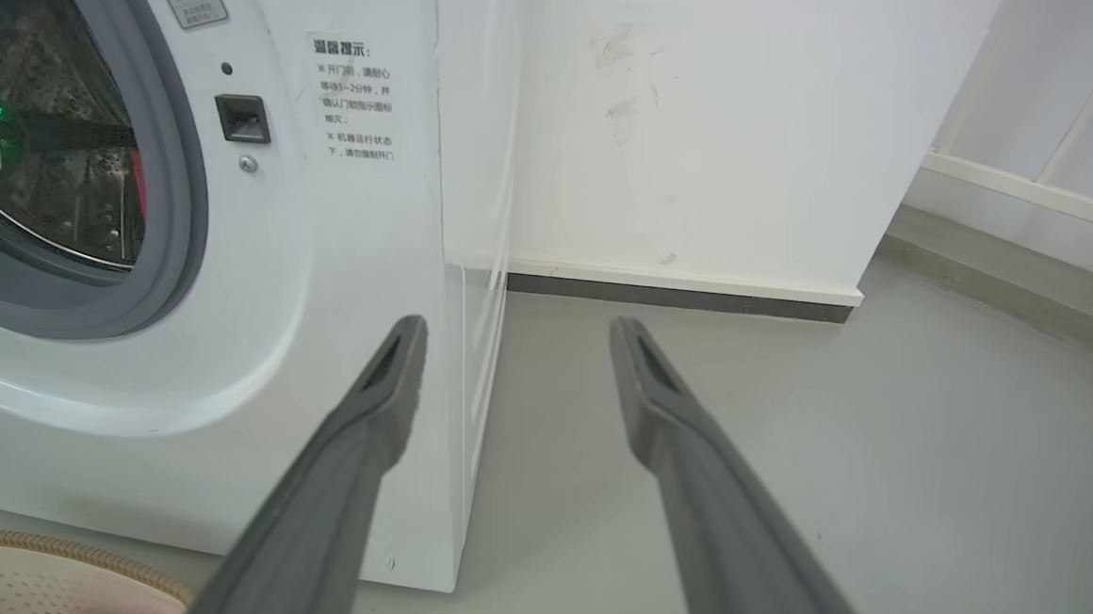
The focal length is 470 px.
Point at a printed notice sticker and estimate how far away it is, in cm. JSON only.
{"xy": [355, 78], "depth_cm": 18.6}
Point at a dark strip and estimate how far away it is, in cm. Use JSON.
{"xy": [523, 282], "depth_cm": 93.9}
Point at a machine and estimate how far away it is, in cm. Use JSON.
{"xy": [213, 139], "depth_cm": 22.9}
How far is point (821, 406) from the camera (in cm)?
72.9
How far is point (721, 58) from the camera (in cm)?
67.7
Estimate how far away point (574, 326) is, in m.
0.87
